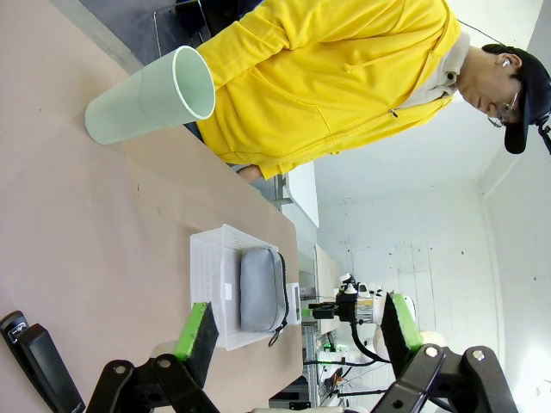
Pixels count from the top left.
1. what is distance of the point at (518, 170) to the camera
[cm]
217.8
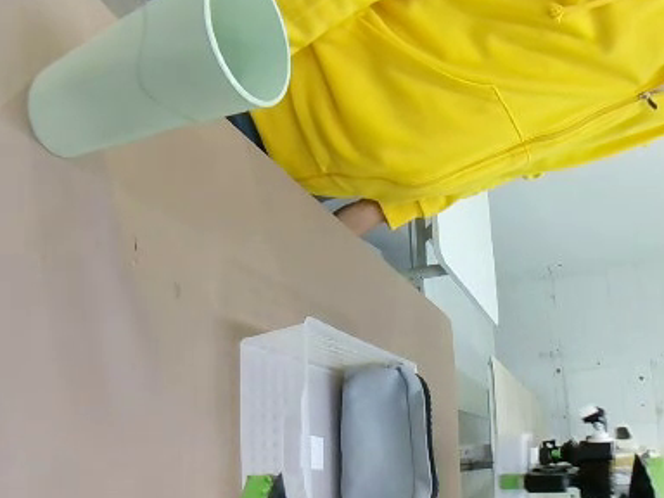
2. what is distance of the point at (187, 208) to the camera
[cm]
52.0
